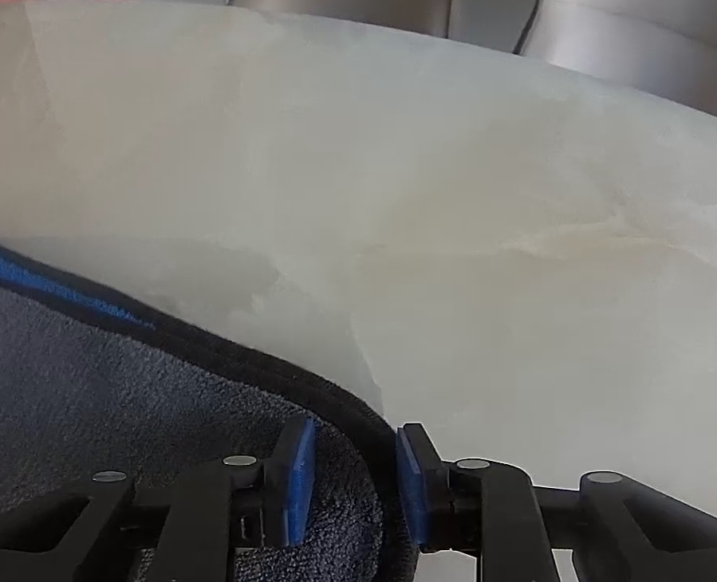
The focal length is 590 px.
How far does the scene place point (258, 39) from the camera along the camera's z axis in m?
0.373

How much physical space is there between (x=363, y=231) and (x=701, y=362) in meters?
0.143

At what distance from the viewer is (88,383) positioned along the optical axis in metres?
0.176

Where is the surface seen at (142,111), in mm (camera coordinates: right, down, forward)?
(-121, -102, 311)

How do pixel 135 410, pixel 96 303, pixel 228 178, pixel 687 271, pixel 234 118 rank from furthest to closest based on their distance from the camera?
pixel 234 118 > pixel 228 178 > pixel 687 271 > pixel 96 303 > pixel 135 410

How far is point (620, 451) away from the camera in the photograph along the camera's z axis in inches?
6.83

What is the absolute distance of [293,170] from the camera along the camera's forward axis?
27.0 cm

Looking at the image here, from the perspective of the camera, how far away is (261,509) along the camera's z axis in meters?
0.094

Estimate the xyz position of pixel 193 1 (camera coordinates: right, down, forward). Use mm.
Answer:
(-376, -666, 1221)

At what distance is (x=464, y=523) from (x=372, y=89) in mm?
273

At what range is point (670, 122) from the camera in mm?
314

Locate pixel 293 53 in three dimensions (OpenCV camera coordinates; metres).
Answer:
(-0.040, -0.149, 0.355)

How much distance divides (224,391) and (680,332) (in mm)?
168

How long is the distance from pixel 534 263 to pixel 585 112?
0.138 m

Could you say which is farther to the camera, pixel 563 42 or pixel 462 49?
pixel 563 42

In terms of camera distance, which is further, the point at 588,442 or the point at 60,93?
the point at 60,93

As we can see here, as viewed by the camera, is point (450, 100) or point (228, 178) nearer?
point (228, 178)

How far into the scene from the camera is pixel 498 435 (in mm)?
179

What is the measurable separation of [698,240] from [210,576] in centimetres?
25.7

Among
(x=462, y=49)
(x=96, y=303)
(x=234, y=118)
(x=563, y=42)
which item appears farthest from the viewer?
(x=563, y=42)

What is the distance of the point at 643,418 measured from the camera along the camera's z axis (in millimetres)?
182

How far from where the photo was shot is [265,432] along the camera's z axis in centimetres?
15.2

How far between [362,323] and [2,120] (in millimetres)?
273
